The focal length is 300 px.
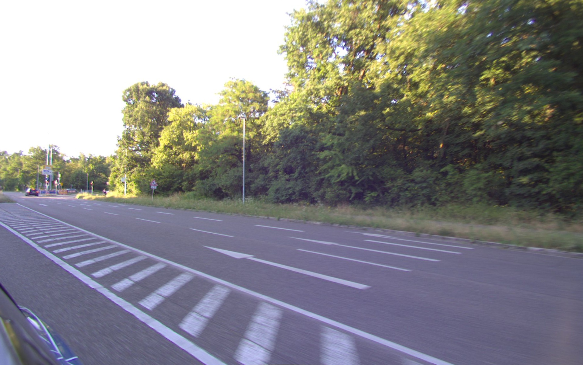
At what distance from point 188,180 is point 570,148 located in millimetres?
43351

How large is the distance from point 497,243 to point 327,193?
13102 millimetres

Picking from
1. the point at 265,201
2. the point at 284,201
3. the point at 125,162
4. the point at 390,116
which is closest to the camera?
the point at 390,116

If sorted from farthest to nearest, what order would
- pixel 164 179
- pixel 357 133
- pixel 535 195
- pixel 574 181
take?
pixel 164 179 → pixel 357 133 → pixel 535 195 → pixel 574 181

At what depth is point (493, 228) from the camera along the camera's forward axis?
11366 mm

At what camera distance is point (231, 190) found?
31931 millimetres

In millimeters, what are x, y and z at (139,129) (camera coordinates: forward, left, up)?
(52716, 25712, 8843)

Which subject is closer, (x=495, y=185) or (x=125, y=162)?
(x=495, y=185)

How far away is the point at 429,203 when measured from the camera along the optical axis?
17941 millimetres

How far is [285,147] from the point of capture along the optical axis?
24294 mm

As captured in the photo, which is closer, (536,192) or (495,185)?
(536,192)

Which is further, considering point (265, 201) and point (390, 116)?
point (265, 201)

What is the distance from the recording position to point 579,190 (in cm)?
1335

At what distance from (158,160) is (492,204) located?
4717cm

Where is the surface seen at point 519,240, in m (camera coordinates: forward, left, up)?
(9.85, -7.54, -1.85)

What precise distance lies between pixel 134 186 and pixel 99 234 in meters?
45.6

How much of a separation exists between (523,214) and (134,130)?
2144 inches

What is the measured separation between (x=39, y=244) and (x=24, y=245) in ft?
1.03

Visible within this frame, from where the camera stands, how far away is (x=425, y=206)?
59.0ft

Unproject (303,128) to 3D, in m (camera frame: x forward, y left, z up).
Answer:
(24.38, -1.30, 4.12)

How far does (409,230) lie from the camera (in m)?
12.7

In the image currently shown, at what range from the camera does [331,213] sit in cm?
1772

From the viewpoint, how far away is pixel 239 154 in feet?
117
